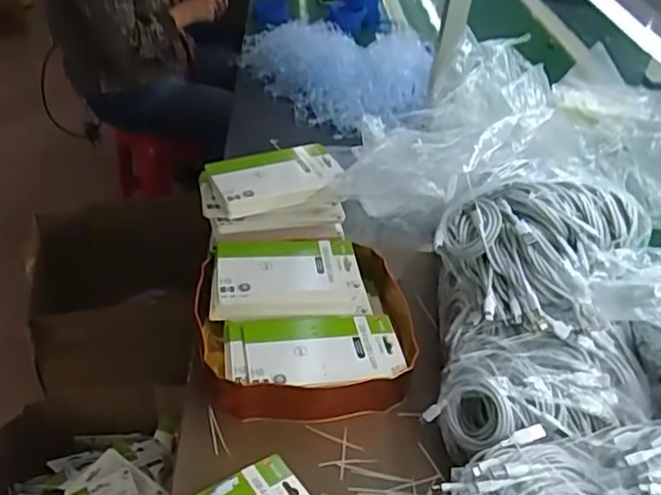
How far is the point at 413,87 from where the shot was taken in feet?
4.361

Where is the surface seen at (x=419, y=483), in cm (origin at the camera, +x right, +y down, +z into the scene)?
(9.3, 24.8, 63.8)

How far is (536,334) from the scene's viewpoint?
0.696m

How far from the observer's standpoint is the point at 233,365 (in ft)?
2.245

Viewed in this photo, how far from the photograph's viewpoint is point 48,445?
3.559 feet

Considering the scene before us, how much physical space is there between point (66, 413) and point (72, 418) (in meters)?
0.017

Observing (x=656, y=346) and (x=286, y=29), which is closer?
(x=656, y=346)

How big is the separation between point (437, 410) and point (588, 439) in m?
0.145

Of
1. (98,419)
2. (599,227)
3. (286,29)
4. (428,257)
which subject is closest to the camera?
(599,227)

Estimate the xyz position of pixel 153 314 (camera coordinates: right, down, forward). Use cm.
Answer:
(-37.4, 14.3, 128.1)

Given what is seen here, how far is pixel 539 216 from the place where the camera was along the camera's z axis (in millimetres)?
730

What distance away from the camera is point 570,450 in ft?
1.940

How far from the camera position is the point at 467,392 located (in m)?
0.627

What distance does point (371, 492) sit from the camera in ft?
2.063

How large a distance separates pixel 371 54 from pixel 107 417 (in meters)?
0.961

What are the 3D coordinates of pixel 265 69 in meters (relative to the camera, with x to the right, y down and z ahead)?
(-0.152, -0.412, 1.451)

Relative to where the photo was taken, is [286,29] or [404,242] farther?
[286,29]

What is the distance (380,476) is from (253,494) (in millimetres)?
136

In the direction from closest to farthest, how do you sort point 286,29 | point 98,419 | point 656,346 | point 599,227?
point 656,346 → point 599,227 → point 98,419 → point 286,29

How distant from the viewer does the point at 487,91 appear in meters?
1.188

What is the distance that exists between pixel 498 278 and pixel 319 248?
9.35 inches

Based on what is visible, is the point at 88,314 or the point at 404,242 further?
the point at 88,314

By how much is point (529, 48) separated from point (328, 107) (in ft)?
2.323
